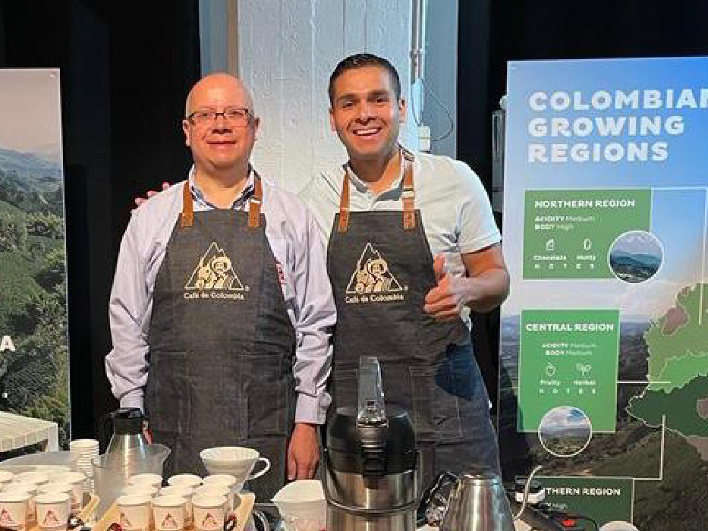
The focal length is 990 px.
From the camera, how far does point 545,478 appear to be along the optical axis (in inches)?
137

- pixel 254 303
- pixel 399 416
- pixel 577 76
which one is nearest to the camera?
pixel 399 416

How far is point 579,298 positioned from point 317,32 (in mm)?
1352

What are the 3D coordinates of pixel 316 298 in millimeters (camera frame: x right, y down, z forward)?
(-103, 91, 2723)

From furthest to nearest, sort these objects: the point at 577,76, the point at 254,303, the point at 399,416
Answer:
1. the point at 577,76
2. the point at 254,303
3. the point at 399,416

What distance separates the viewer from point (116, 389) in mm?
2654

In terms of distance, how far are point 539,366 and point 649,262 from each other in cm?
49

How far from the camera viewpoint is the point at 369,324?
2824 mm

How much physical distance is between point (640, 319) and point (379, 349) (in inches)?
42.2

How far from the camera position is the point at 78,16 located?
11.6ft

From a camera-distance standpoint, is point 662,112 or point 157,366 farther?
point 662,112

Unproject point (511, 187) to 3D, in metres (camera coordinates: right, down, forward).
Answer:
(0.51, -0.26, 3.35)

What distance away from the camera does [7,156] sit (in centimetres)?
338

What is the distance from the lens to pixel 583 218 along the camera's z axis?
11.1 ft

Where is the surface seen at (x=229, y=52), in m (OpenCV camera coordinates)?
(-0.46, -0.79, 3.66)

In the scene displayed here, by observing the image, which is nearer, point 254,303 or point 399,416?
point 399,416

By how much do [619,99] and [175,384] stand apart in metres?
1.75

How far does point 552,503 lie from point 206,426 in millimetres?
1412

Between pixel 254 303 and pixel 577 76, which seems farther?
pixel 577 76

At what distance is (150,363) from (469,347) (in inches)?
36.8

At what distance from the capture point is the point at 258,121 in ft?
8.90

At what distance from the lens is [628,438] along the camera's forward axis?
11.5ft

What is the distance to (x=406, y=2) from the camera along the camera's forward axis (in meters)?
3.71
